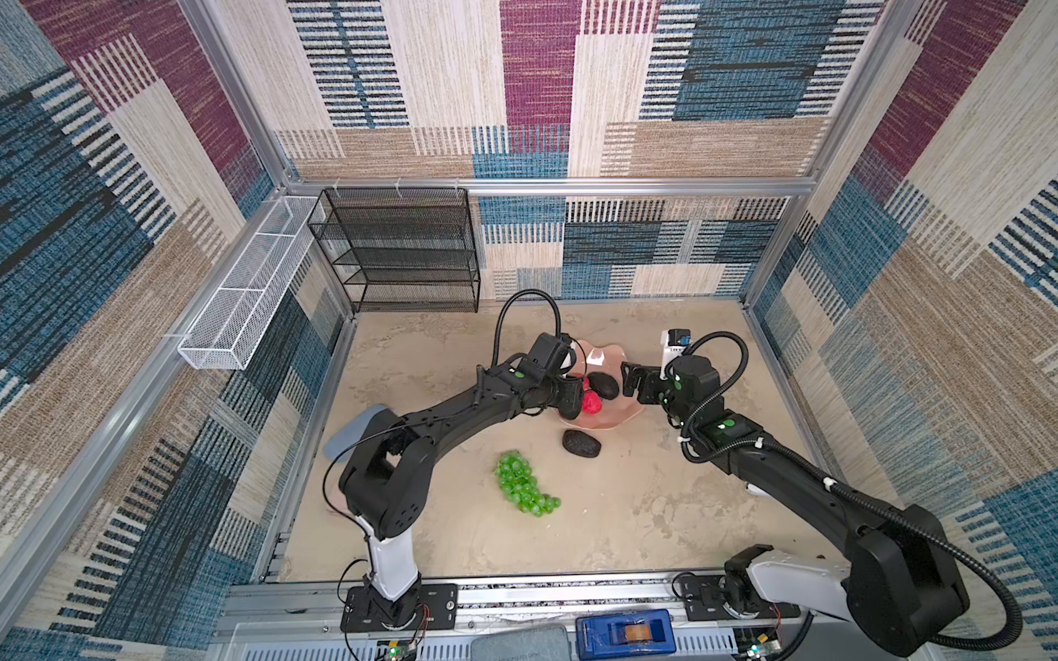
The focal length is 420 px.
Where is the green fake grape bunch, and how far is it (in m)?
(516, 480), 0.870 m
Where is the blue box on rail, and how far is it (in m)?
(638, 633), 0.670 m
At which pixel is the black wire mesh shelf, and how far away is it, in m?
(384, 247), 1.117 m
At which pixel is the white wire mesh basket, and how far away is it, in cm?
(224, 331), 72.0 cm
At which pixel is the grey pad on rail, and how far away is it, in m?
(540, 643), 0.687 m
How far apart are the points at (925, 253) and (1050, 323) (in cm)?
20.9
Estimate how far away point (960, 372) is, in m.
0.65
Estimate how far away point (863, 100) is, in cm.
82.0
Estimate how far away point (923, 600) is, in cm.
41.8
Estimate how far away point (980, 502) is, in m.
0.63
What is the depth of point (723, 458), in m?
0.60
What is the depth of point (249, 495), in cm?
82.5
